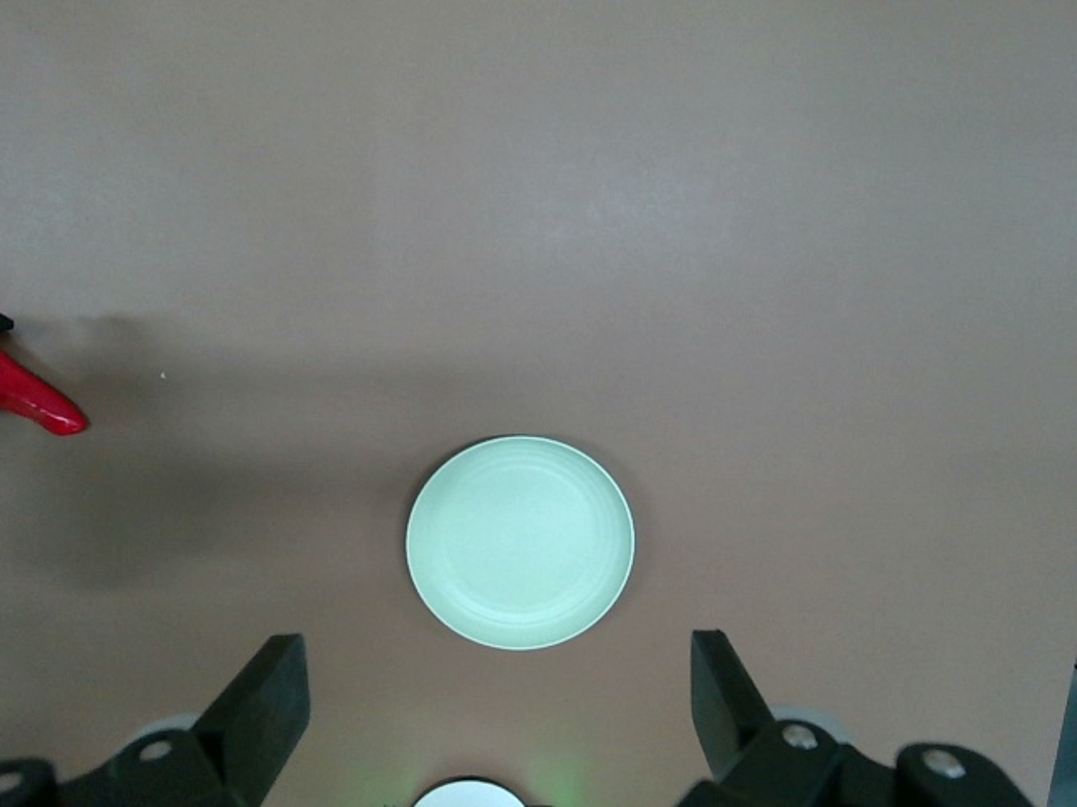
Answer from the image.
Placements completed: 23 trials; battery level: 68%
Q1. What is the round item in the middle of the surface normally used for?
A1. Serving or holding food

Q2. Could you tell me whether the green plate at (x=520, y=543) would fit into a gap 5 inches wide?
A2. nope

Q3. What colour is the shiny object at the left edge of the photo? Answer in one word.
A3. Red

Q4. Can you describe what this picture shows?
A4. A round dish sits on a plain, greyish-brown surface between two dark gripper fingers, with part of a shiny object poking in at the left edge.

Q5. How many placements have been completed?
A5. 23 trials

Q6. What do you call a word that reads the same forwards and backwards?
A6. A palindrome

